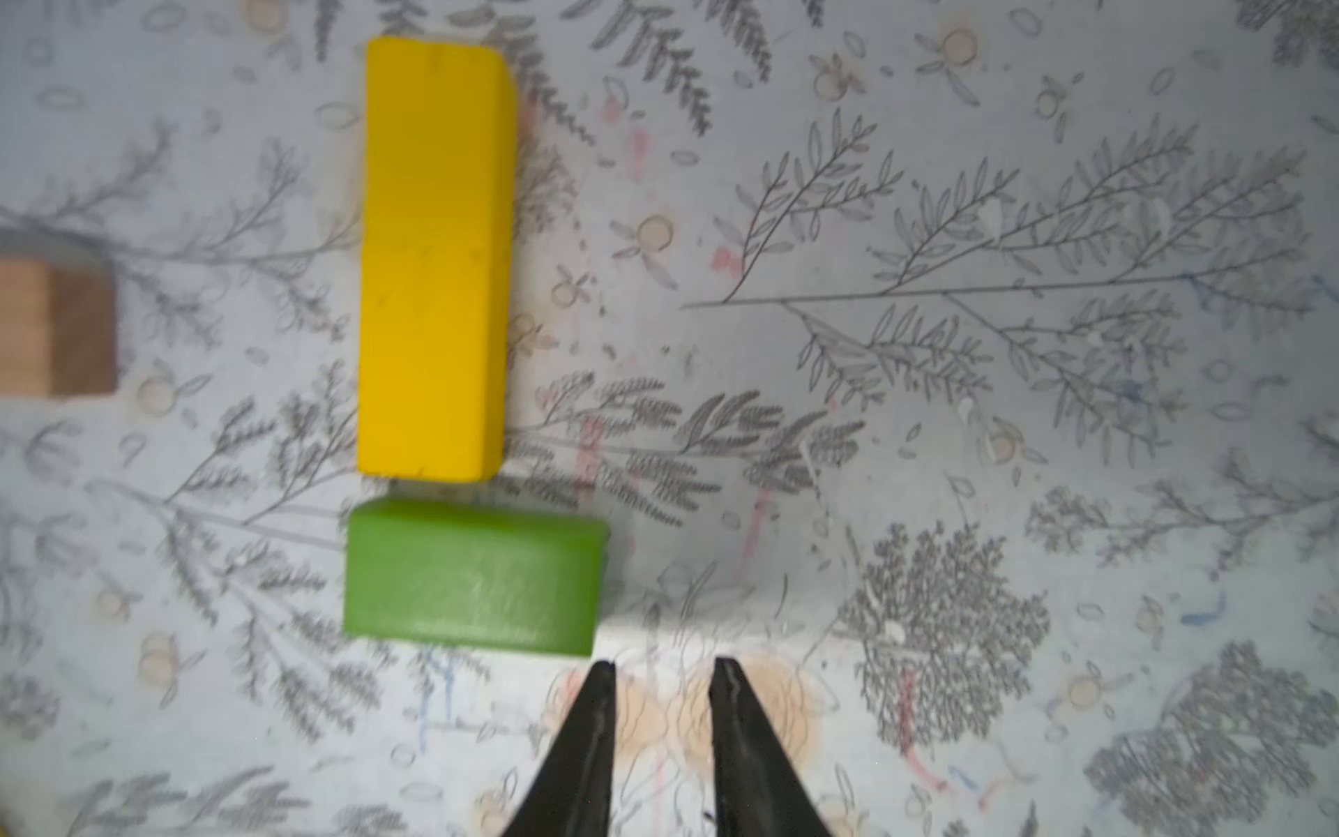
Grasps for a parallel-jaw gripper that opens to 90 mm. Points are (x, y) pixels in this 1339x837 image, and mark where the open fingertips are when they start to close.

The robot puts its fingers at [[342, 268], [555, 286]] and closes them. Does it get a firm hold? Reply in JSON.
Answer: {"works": true}

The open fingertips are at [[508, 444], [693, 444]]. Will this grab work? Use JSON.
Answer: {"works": false, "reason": "finger_hits_object"}

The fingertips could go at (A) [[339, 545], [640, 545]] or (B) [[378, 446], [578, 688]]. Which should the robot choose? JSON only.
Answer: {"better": "A", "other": "blocked"}

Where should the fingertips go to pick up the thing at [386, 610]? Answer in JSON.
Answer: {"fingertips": [[342, 570], [637, 556]]}

